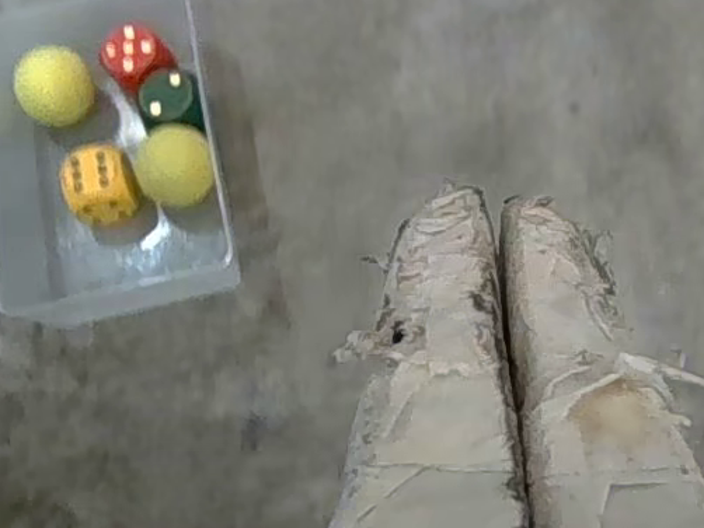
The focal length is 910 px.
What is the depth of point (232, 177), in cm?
77.2
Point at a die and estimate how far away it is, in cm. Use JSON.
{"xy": [97, 181], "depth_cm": 71.6}
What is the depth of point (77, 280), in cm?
74.5
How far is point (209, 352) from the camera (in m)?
0.72
